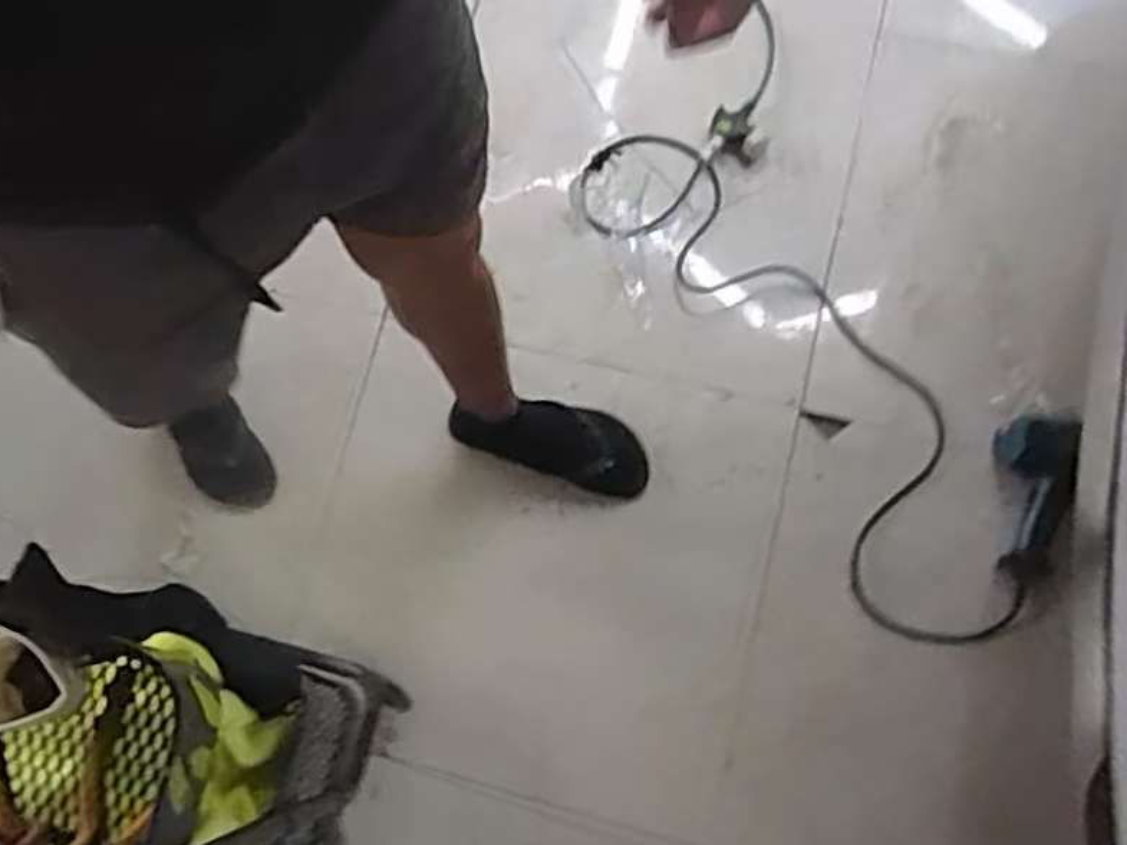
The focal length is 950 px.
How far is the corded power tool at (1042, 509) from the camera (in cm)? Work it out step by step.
Edges: (1038, 413), (1023, 584)
True size across the view ≈ 21.4 cm
Size in pixels = √((1038 - 1023)² + (584 - 413)²) = 172 px
Depth = focal length · true size / size in pixels = 950 · 21.4 / 172 = 118.2 cm
